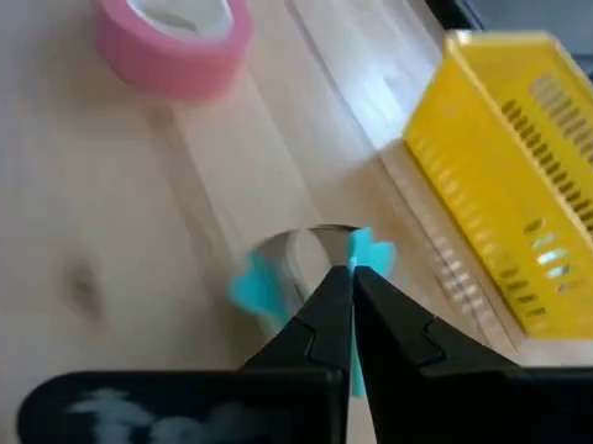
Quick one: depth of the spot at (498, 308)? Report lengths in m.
0.190 metres.
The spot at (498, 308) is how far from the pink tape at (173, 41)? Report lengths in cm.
18.5 centimetres.
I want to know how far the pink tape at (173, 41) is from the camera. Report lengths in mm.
153 millimetres.
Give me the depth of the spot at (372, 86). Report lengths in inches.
9.0 inches.
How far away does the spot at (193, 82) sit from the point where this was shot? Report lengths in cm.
16.5 centimetres.
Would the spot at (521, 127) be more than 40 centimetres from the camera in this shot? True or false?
False.
